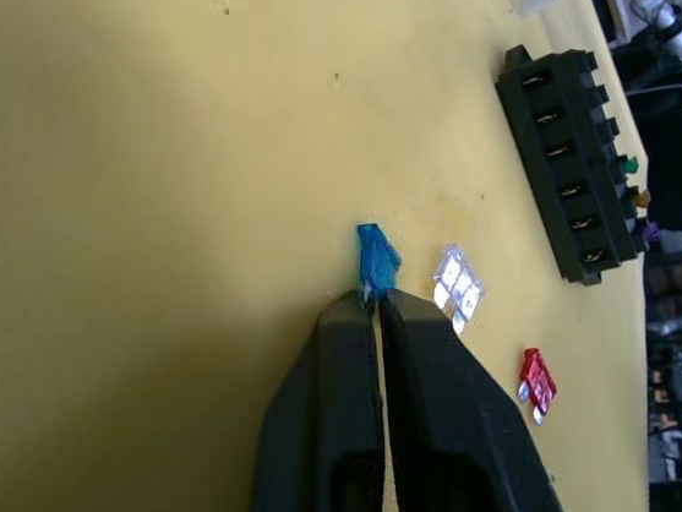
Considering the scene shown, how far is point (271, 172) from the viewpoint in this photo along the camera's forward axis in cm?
9.0

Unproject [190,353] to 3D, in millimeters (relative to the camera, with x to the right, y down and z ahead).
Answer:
(-22, 14, 70)

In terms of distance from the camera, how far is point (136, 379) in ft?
0.211

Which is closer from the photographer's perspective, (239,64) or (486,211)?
(239,64)

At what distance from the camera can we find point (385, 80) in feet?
0.434

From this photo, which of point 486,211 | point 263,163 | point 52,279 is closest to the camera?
point 52,279

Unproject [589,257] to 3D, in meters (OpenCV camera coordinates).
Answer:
(0.109, 0.001, 0.212)

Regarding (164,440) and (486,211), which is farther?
(486,211)

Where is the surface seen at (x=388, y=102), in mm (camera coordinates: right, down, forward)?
(13, -41, 131)

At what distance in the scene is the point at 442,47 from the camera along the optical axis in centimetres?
17.2

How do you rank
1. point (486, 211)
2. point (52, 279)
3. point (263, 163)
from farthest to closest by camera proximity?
1. point (486, 211)
2. point (263, 163)
3. point (52, 279)

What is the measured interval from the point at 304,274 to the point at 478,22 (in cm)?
17.5

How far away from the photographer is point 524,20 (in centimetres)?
28.1

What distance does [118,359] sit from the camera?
64mm

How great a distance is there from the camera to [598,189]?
0.205 metres

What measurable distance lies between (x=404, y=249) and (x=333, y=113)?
0.036 m

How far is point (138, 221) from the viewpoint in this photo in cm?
6.9

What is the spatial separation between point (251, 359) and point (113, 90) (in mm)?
46

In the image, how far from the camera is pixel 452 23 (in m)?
0.186

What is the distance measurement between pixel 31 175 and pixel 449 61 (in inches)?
5.93

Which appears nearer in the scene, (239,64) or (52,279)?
(52,279)

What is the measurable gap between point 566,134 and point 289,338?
0.170 m
